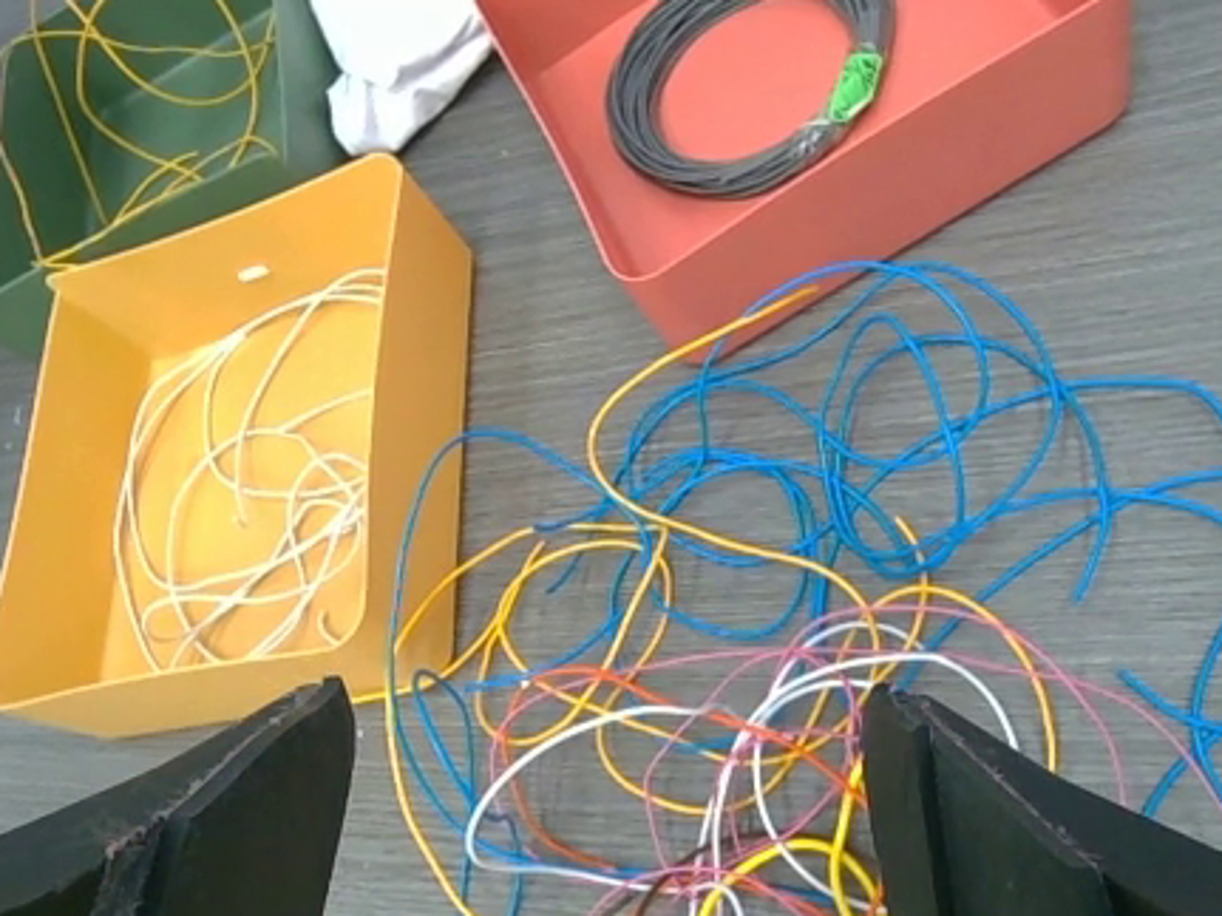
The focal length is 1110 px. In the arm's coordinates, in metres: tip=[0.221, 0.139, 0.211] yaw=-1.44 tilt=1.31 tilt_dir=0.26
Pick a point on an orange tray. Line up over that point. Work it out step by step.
Orange tray: at (1010, 63)
Spot straight below the gripper: (911, 902)
Error right in the image ≈ 0.063 m
Error up in the image ≈ 0.234 m
Image right, in the arm's axes = (cos(yaw), sin(yaw)) = (cos(-1.44), sin(-1.44)) = (0.130, -0.991)
Image up, in the arm's axes = (-sin(yaw), cos(yaw)) = (0.991, 0.130)
Move = error right × image right + error up × image up = 0.063 × (0.130, -0.991) + 0.234 × (0.991, 0.130) = (0.240, -0.032) m
Target = tip + move = (0.221, 0.139) + (0.240, -0.032) = (0.461, 0.107) m
Length of the move = √(0.240² + (-0.032)²) = 0.242 m
Lined up before the move (within 0.02 m)? 0.242 ≥ 0.02, so no
